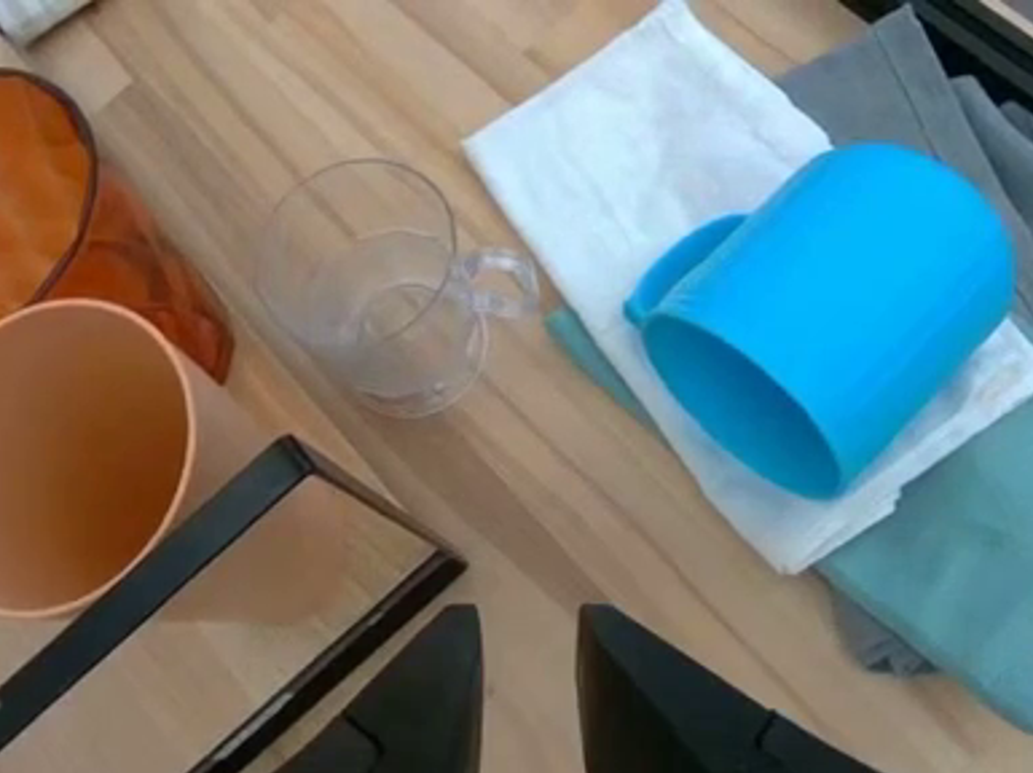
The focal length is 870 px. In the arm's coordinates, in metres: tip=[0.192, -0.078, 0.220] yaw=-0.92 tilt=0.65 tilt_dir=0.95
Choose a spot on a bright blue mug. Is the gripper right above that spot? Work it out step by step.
Bright blue mug: at (827, 310)
Spot straight below the gripper: (621, 691)
Offset right in the picture ≈ 0.067 m
Offset up in the picture ≈ 0.103 m
Picture right, in the arm's axes = (cos(yaw), sin(yaw)) = (cos(-0.92), sin(-0.92)) = (0.606, -0.796)
Picture up, in the arm's axes = (-sin(yaw), cos(yaw)) = (0.796, 0.606)
Move = offset right * picture right + offset up * picture up = 0.067 * (0.606, -0.796) + 0.103 * (0.796, 0.606) = (0.123, 0.009) m
Goal = tip + move = (0.192, -0.078) + (0.123, 0.009) = (0.315, -0.069) m
Distance to move = sqrt(0.123^2 + 0.009^2) = 0.123 m
Lined up (within 0.02 m)? 0.123 >= 0.02, so no
